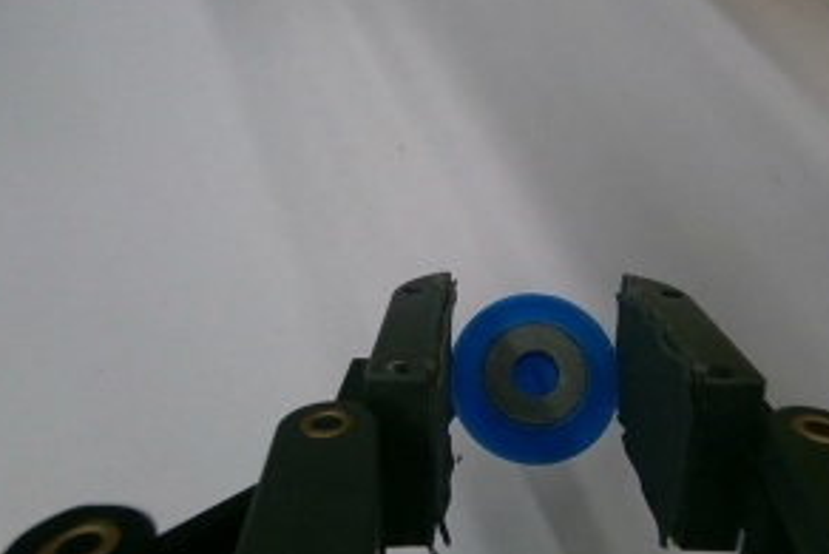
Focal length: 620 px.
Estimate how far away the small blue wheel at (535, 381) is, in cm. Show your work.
Real span ≈ 2.4 cm
Opposite edges: (535, 294), (535, 464)
Span in the image = 464 - 294 = 170 px
Depth = focal length × real span / span in the image = 620 × 2.4 / 170 = 8.8 cm
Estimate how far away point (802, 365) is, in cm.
14.0
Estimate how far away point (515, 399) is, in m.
0.086
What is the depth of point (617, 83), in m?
0.185
